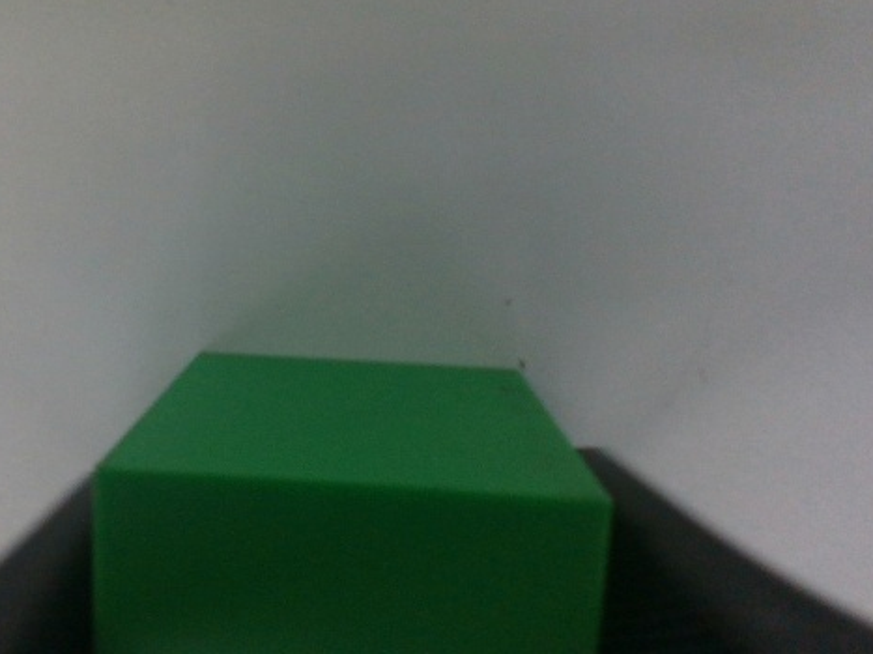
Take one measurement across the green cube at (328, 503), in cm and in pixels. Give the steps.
Real size: about 5.6 cm
Opposite edges: (92, 503), (612, 503)
Size in pixels = 612 - 92 = 520 px
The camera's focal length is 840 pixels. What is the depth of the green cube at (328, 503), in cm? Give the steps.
Distance = focal length * real size / size in pixels = 840 * 5.6 / 520 = 9.0 cm
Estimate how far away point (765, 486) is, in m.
0.138
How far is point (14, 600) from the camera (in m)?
0.083
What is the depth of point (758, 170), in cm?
13.1
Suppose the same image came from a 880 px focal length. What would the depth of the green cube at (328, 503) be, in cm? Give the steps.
Distance = focal length * real size / size in pixels = 880 * 5.6 / 520 = 9.5 cm
